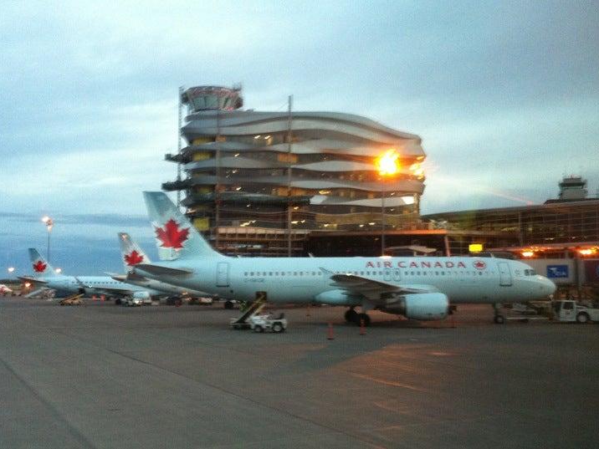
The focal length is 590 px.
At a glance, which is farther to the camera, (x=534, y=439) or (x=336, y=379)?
(x=336, y=379)

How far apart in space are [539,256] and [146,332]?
40179 millimetres

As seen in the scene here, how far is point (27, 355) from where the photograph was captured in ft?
58.5

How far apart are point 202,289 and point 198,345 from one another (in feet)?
32.0

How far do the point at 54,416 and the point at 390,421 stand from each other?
538 centimetres

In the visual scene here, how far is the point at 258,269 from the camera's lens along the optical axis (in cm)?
2997

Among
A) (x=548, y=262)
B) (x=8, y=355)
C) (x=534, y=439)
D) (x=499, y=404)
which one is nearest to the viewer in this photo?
(x=534, y=439)

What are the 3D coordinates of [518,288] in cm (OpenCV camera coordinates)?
(1093, 322, 2945)

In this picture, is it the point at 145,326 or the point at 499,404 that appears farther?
the point at 145,326

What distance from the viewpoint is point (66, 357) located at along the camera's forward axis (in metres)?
17.2

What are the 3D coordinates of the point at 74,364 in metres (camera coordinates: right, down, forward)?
(-5.95, 3.71, 15.55)

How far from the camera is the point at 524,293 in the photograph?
29.5m

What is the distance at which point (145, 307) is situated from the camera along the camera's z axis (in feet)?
172

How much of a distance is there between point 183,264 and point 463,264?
14.1m

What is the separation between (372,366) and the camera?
49.5ft

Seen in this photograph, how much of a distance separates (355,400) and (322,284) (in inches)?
742

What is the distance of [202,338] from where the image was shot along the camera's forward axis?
23.1 metres

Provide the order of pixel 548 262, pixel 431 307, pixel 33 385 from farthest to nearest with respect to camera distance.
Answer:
pixel 548 262 > pixel 431 307 > pixel 33 385

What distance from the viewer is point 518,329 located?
85.5 feet

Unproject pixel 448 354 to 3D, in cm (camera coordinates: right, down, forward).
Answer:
(438, 383, 1730)

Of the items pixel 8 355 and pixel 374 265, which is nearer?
pixel 8 355

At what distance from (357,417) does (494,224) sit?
2750 inches

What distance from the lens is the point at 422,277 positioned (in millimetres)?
29422
